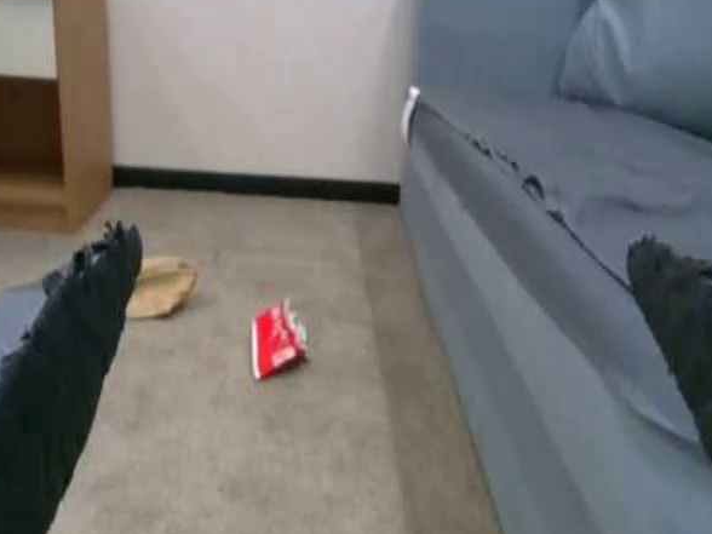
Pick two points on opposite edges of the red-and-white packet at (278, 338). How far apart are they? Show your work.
True size ~ 10.0 cm
Edges: (251, 349), (304, 329)
Size in pixels = sqrt((304 - 251)**2 + (349 - 329)**2) = 57 px
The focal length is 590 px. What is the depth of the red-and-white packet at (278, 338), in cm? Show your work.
Depth = focal length * true size / size in pixels = 590 * 10.0 / 57 = 103.5 cm
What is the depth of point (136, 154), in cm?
166.3
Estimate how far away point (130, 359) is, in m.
0.981
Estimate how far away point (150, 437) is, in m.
0.825
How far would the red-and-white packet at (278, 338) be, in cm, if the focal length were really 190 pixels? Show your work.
Depth = focal length * true size / size in pixels = 190 * 10.0 / 57 = 33.3 cm
